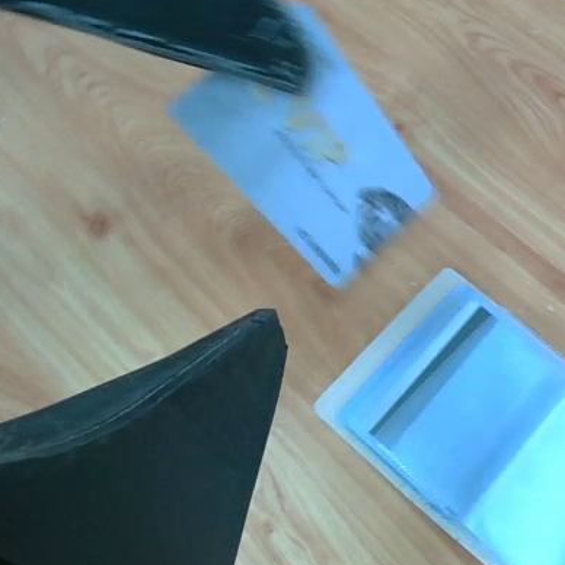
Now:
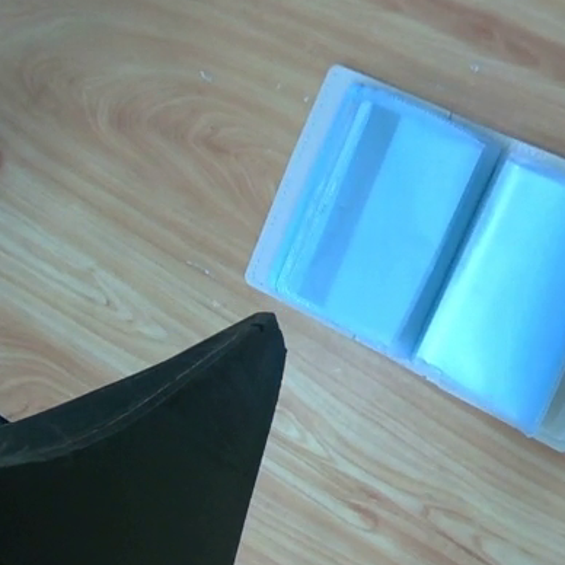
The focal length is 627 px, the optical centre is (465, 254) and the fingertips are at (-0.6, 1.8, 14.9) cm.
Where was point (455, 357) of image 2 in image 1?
[494, 530]
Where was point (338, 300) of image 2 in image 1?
[403, 454]
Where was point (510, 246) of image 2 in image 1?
[560, 447]
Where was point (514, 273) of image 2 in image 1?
[560, 469]
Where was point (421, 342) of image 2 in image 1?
[469, 511]
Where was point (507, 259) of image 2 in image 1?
[556, 457]
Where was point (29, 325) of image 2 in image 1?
[51, 383]
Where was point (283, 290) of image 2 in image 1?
[348, 427]
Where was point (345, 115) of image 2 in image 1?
[449, 305]
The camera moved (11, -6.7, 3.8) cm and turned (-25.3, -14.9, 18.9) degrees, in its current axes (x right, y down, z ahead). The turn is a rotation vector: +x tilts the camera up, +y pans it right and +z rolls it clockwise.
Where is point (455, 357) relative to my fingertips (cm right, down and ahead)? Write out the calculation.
In image 1: (494, 530)
Lens distortion: small
Without the rotation = (494, 530) rotated by (25.3, 14.9, -18.9) degrees = (696, 197)
Disparity in x = 696 - 455 = 241 px
Pixels from centre = 696 - 465 = 231 px
Depth = (focal length * move right - pixels from centre * move ahead) / disparity = (627 * 11 - 231 * 3.8) / 241 = (6897 - 877.8) / 241 = 6019.2 / 241 = 25.0 cm
Right of the camera = (x - centre x) * depth / focal length = (455 - 465) * 25.0 / 627 = -0.4 cm
Down from the camera = (y - centre y) * depth / focal length = (357 - 254) * 25.0 / 627 = 4.1 cm
Offset = (right, down, depth) - fingertips = (-0.4, 4.1, 25.0) - (-0.6, 1.8, 14.9) = (0.2, 2.3, 10.1) cm
If I closed now, would that point be between the fingertips? no
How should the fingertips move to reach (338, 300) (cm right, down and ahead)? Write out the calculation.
In image 1: (403, 454)
Lens distortion: small
Without the rotation = (403, 454) rotated by (25.3, 14.9, -18.9) degrees = (587, 156)
Disparity in x = 587 - 338 = 249 px
Pixels from centre = 587 - 465 = 122 px
Depth = (focal length * move right - pixels from centre * move ahead) / disparity = (627 * 11 - 122 * 3.8) / 249 = (6897 - 463.6) / 249 = 6433.4 / 249 = 25.8 cm
Right of the camera = (x - centre x) * depth / focal length = (338 - 465) * 25.8 / 627 = -5.2 cm
Down from the camera = (y - centre y) * depth / focal length = (300 - 254) * 25.8 / 627 = 1.9 cm
Offset = (right, down, depth) - fingertips = (-5.2, 1.9, 25.8) - (-0.6, 1.8, 14.9) = (-4.6, 0.1, 10.9) cm
If I closed now, would that point be between the fingertips? no
